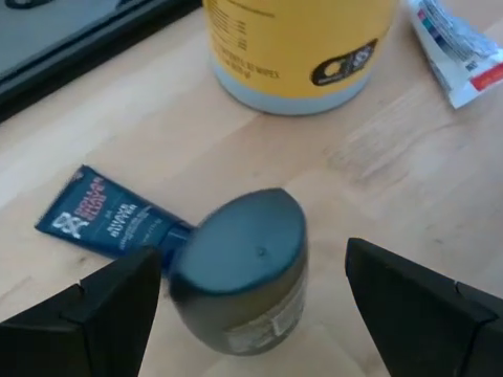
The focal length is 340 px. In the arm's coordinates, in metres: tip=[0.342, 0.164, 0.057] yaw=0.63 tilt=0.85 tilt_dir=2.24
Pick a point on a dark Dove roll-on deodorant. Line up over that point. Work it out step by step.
Dark Dove roll-on deodorant: pixel (237, 275)
Spot straight below the gripper: (252, 251)
Gap right in the image ~ -0.005 m
Gap up in the image ~ -0.011 m
Image right, in the arm's axes = (cos(yaw), sin(yaw)) = (cos(0.63), sin(0.63)) = (0.808, 0.589)
Image up, in the arm's axes = (-sin(yaw), cos(yaw)) = (-0.589, 0.808)
Move = gap right * image right + gap up * image up = -0.005 * (0.808, 0.589) + (-0.011) * (-0.589, 0.808) = (0.002, -0.012) m
Goal = tip + move = (0.342, 0.164) + (0.002, -0.012) = (0.344, 0.152) m
Length of the move = sqrt(0.002**2 + (-0.012)**2) = 0.012 m
Lined up before moving (within 0.02 m)? 0.012 < 0.02, so yes
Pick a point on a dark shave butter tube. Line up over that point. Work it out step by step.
Dark shave butter tube: pixel (100, 216)
Spot straight below the gripper: (252, 251)
Gap right in the image ~ -0.074 m
Gap up in the image ~ 0.036 m
Image right, in the arm's axes = (cos(yaw), sin(yaw)) = (cos(0.63), sin(0.63)) = (0.808, 0.589)
Image up, in the arm's axes = (-sin(yaw), cos(yaw)) = (-0.589, 0.808)
Move = gap right * image right + gap up * image up = -0.074 * (0.808, 0.589) + 0.036 * (-0.589, 0.808) = (-0.081, -0.014) m
Goal = tip + move = (0.342, 0.164) + (-0.081, -0.014) = (0.261, 0.150) m
Length of the move = sqrt((-0.081)**2 + (-0.014)**2) = 0.082 m
Lined up before moving (within 0.02 m)? 0.082 >= 0.02, so no
